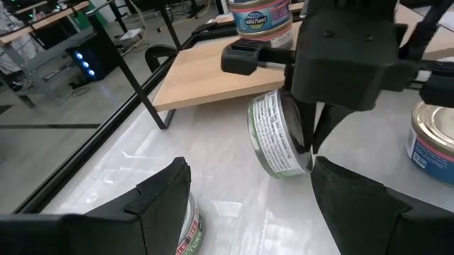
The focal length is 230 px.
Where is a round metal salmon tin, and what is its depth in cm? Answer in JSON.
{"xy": [273, 114], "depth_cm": 18.1}
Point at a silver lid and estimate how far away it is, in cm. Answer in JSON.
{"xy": [433, 117], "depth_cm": 19.7}
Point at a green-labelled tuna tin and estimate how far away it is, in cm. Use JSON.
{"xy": [191, 236], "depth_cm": 20.1}
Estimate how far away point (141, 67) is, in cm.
271.1
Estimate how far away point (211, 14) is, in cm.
355.7
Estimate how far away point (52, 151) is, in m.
1.927
